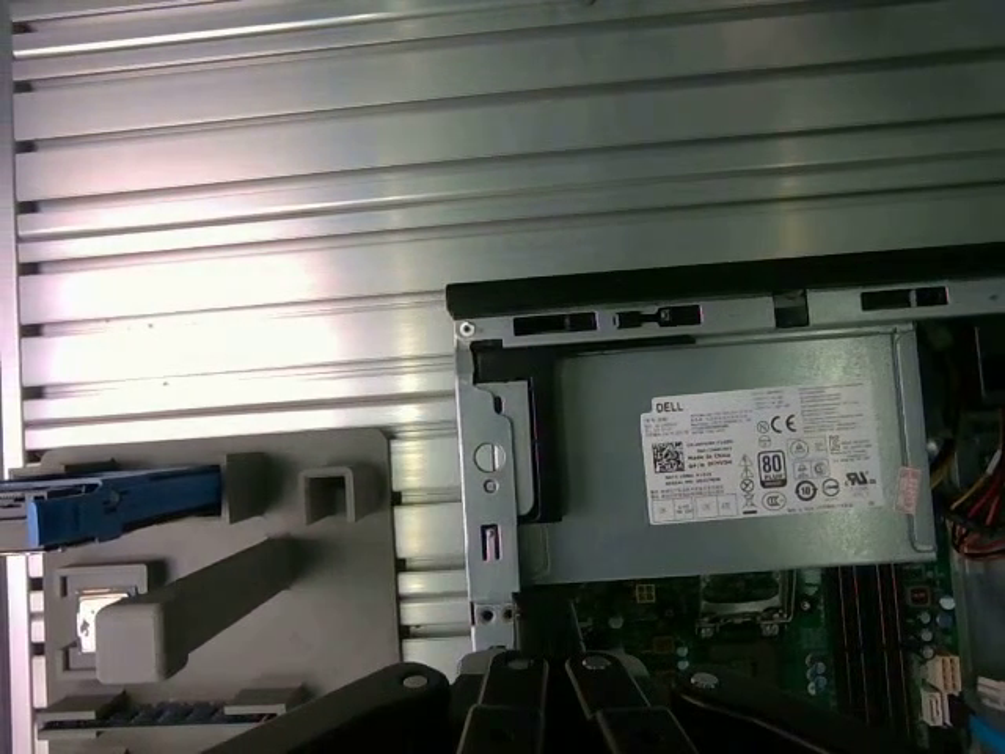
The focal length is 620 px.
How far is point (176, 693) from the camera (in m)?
0.366
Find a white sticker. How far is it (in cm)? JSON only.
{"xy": [773, 451], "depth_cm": 20.7}
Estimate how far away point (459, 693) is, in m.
0.110
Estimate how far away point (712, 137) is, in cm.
37.2
